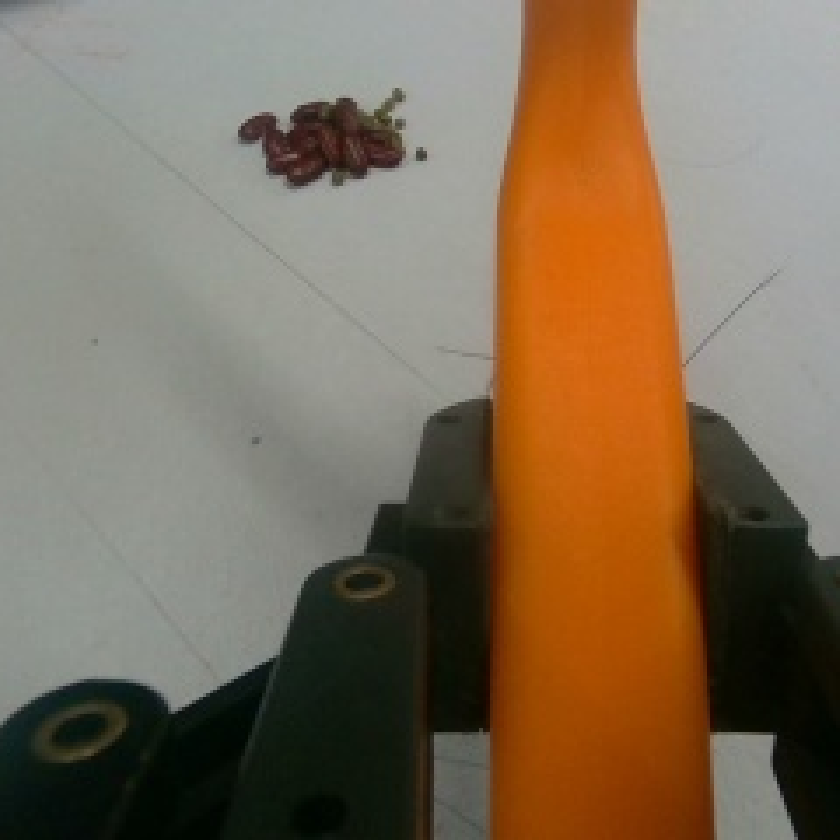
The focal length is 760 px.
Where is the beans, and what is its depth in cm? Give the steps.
Position in the image: (327, 145)
Opposite edges: (263, 152), (401, 131)
Size in the image = sqrt((401 - 263)^2 + (152 - 131)^2) = 140 px
Real size ≈ 5.1 cm
Depth = focal length * real size / size in the image = 760 * 5.1 / 140 = 27.7 cm
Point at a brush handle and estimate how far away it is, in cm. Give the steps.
Position in the image: (596, 526)
Opposite edges: (491, 420), (687, 420)
Size in the image = 687 - 491 = 196 px
Real size ≈ 2.3 cm
Depth = focal length * real size / size in the image = 760 * 2.3 / 196 = 8.9 cm
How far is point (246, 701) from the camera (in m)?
0.068
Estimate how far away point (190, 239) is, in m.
0.252
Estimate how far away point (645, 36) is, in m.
0.333
